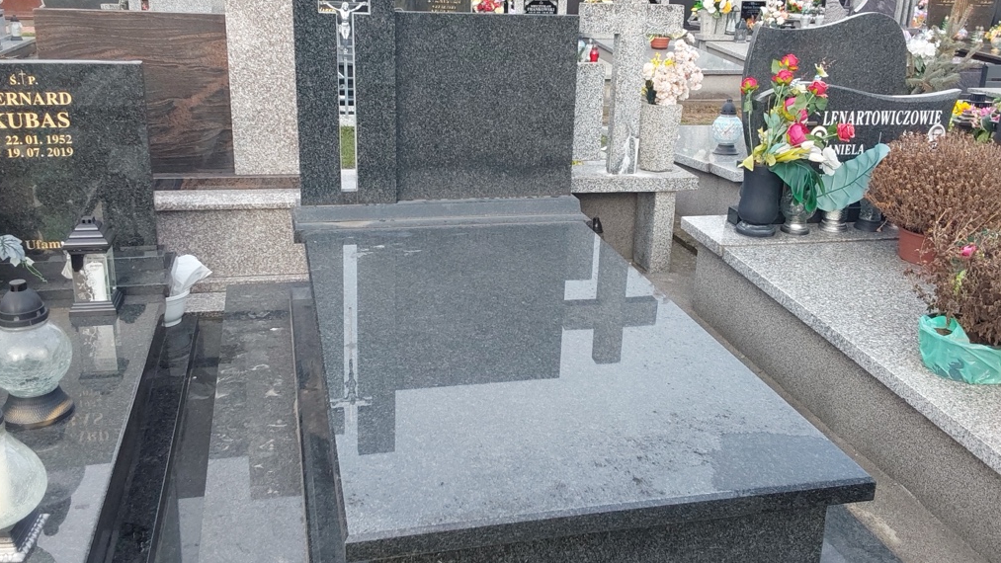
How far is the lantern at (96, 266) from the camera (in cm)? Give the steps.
Edges: (85, 216), (97, 315)
Physical span ≈ 30.3 cm
Span in the image = √((97 − 85)² + (315 − 216)²) = 100 px
Focal length ≈ 960 px
Distance from the camera = focal length × physical span / span in the image = 960 × 30.3 / 100 = 290.9 cm
